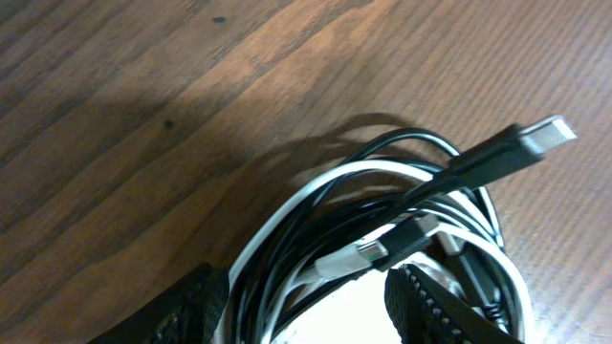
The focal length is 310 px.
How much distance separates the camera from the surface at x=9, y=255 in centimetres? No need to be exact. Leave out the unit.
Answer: 10
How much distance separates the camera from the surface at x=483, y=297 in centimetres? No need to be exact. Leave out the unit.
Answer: 12
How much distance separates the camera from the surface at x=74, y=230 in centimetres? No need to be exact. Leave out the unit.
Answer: 11
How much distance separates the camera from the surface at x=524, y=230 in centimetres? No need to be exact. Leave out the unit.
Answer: 14
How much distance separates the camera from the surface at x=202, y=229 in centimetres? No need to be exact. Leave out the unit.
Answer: 11
